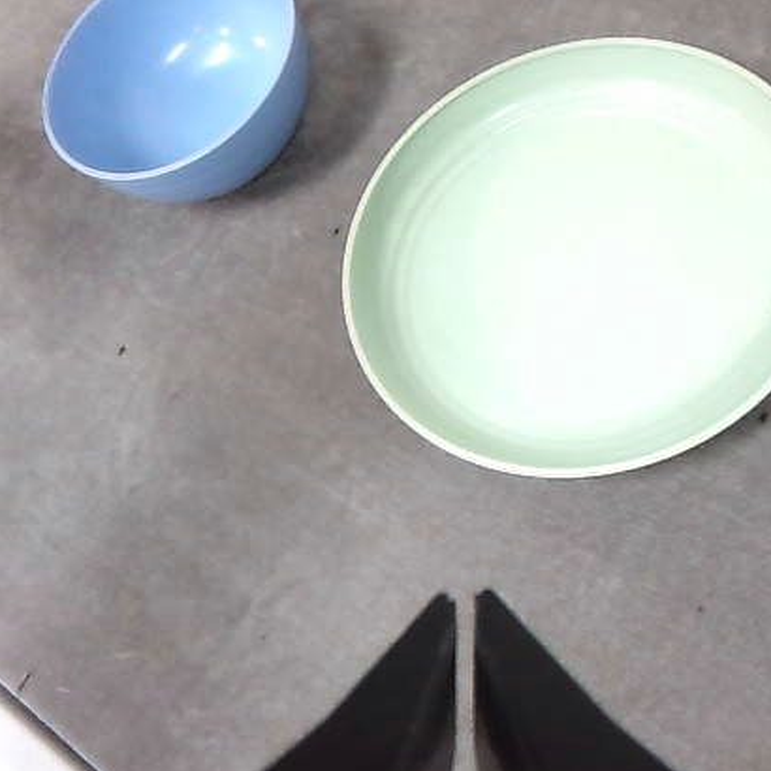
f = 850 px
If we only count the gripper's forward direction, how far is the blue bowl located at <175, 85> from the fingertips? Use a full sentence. Along the tool axis, the blue bowl located at <175, 85> sits beyond the tool tip by 39 cm.
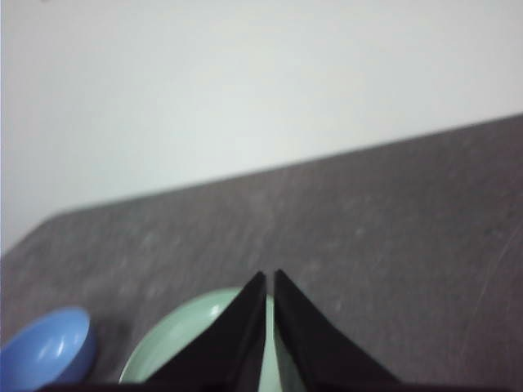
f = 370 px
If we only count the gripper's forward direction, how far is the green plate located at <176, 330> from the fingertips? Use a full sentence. Along the tool axis, the green plate located at <176, 330> sits beyond the tool tip by 26 cm.
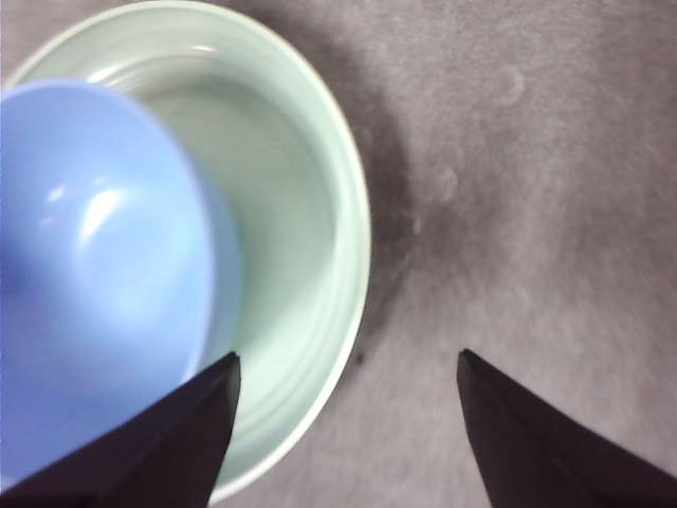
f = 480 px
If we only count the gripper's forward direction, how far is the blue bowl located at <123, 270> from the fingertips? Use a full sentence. Along the tool axis, the blue bowl located at <123, 270> sits beyond the tool tip by 9 cm.
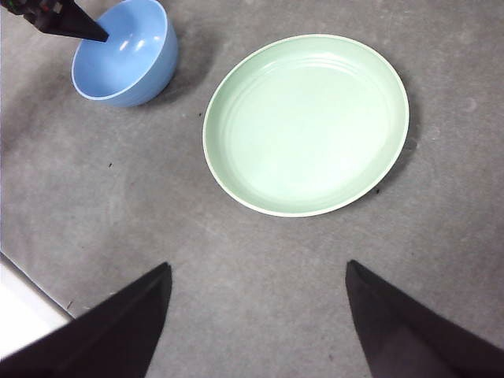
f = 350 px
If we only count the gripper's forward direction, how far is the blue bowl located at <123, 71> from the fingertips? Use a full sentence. Along the tool axis, the blue bowl located at <123, 71> sits beyond the tool tip by 37 cm.
